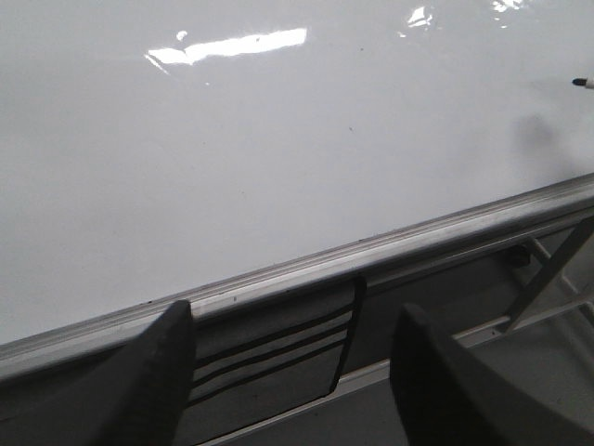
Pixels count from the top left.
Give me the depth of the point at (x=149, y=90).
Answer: 23.8 centimetres
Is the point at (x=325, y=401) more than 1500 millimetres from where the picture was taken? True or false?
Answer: false
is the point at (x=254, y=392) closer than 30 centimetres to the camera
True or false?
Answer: false
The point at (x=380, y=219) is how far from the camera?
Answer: 30.4 centimetres
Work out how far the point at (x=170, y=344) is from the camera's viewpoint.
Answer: 8.9 centimetres
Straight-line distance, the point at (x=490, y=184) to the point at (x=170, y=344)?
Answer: 29.1 centimetres
